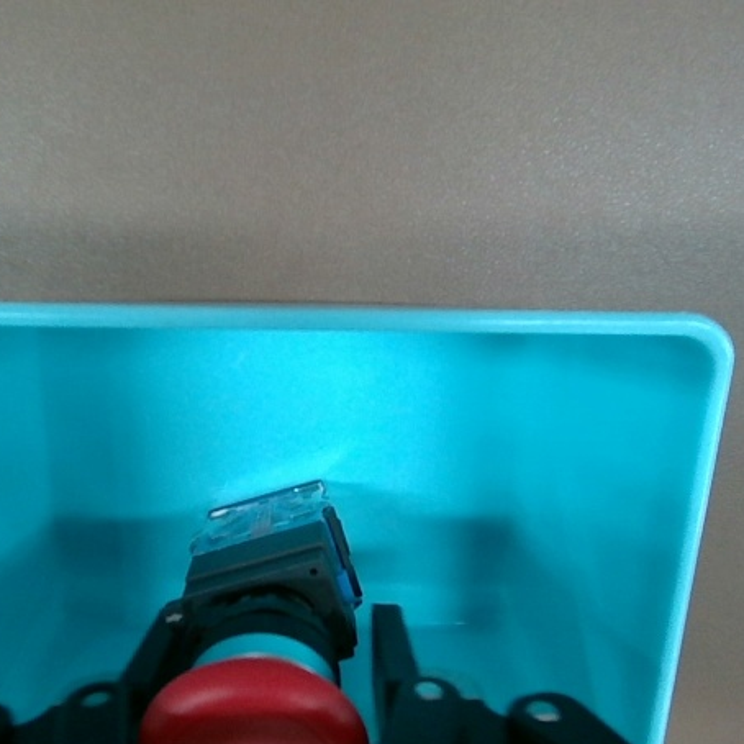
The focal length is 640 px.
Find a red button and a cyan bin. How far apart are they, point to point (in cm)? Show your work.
Red button: at (253, 728), depth ≈ 10.6 cm
Cyan bin: at (628, 492), depth ≈ 12.6 cm
Gap in the image plane ≈ 8.1 cm
Depth gap = 12.6 − 10.6 = 2.0 cm
Total distance = √(gap in the image plane² + depth gap²) = √(8.1² + 2.0²) = 8.3 cm
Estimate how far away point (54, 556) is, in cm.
18.2
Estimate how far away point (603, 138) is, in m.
0.156
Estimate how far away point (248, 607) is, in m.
0.134
